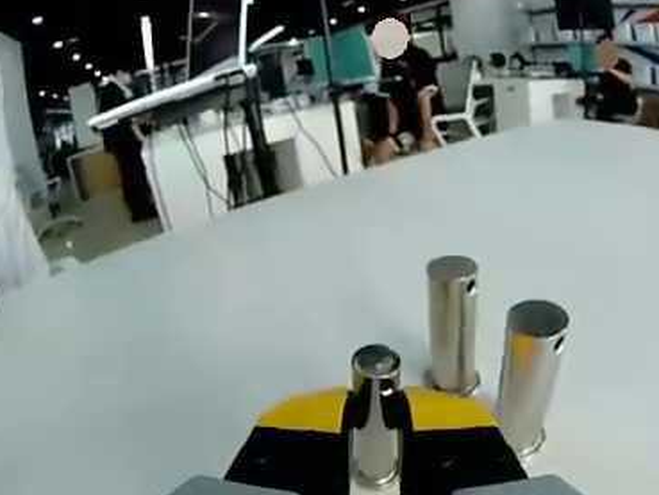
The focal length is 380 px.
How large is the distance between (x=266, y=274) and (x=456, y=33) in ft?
19.251

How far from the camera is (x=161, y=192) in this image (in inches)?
68.86

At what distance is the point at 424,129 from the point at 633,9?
13.583 feet

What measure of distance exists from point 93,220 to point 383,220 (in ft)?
13.165

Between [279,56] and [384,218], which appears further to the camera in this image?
[279,56]

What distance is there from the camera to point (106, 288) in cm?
30.9

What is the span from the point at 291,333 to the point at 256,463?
15.2 cm

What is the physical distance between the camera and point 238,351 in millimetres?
211

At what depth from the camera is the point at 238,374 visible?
0.193 meters

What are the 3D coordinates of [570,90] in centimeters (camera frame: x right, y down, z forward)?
(234.0, -150.4, 290.2)

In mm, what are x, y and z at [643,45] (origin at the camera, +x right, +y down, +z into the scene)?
(3969, -2499, 3011)

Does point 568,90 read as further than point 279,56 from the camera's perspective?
No

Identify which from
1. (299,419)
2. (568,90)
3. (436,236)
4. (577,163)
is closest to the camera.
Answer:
(299,419)

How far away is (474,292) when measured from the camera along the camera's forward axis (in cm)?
13.3

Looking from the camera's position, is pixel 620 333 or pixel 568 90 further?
pixel 568 90

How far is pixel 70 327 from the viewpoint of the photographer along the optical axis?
0.824 feet

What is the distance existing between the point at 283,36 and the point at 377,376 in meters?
4.870

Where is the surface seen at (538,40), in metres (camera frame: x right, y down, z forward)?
(3.013, -2.982, 4.269)

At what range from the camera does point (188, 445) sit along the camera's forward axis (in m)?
0.149

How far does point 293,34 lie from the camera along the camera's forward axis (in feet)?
13.660

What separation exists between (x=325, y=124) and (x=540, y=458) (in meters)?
1.999

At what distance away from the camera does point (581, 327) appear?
0.171m

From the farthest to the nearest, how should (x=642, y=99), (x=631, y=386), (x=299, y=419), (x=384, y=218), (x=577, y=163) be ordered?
(x=642, y=99)
(x=577, y=163)
(x=384, y=218)
(x=631, y=386)
(x=299, y=419)
